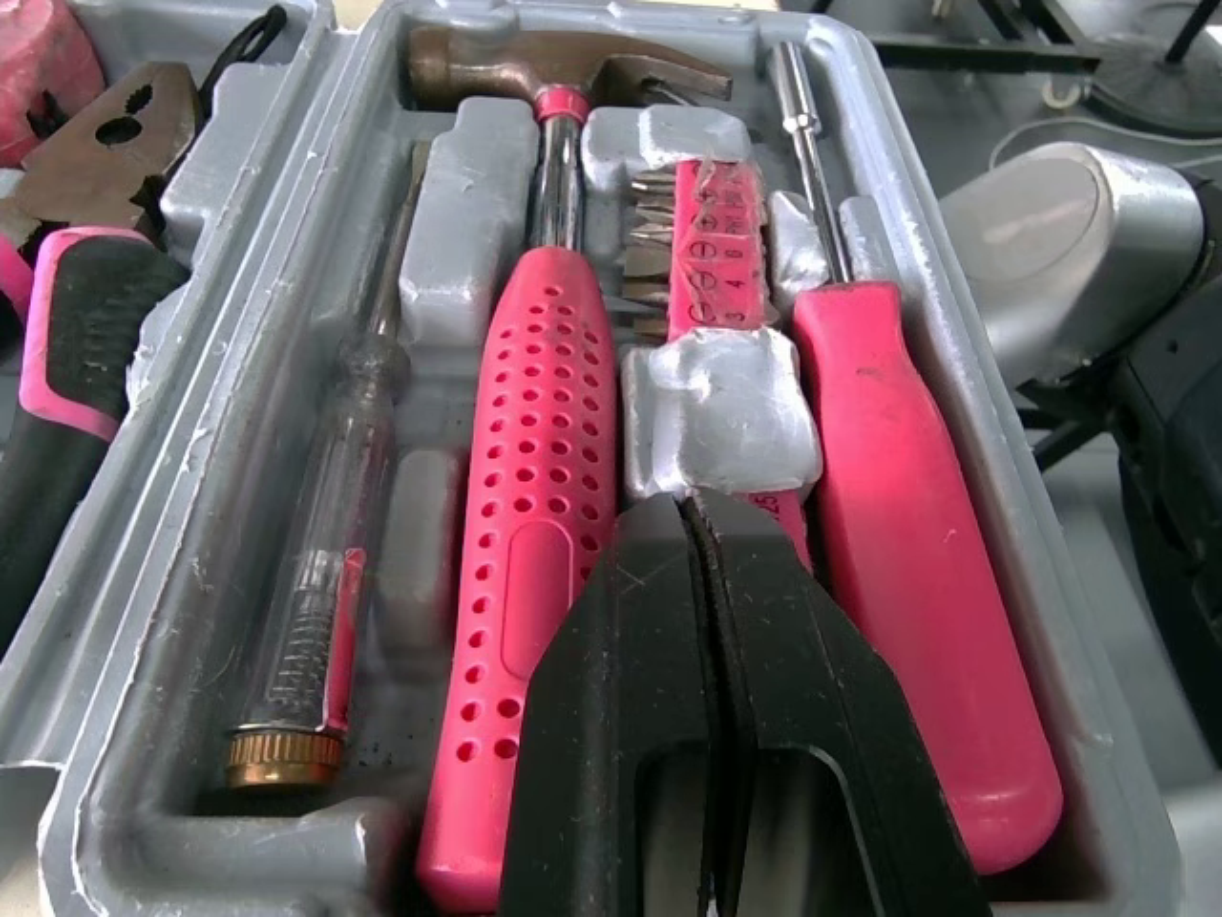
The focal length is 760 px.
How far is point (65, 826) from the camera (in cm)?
7.4
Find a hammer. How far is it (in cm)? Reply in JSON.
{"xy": [537, 499], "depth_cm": 10.4}
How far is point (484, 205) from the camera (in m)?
0.141
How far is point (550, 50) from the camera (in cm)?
17.3
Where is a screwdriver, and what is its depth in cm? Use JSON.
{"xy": [917, 533], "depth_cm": 10.5}
